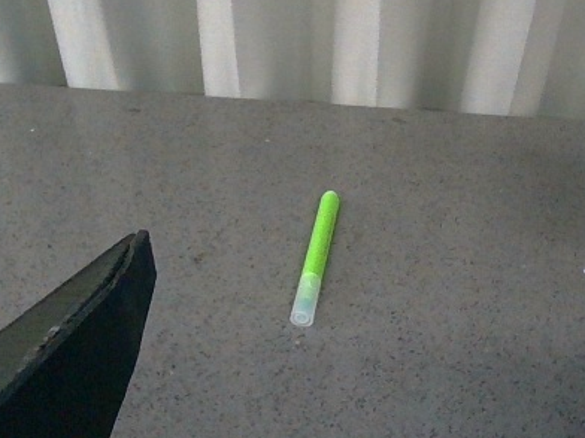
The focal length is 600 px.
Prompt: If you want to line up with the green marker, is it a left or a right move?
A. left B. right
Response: A. left

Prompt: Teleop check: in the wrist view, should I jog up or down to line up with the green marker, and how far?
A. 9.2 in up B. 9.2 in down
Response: B. 9.2 in down

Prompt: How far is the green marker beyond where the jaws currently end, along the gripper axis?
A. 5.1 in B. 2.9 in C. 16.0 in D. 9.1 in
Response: D. 9.1 in

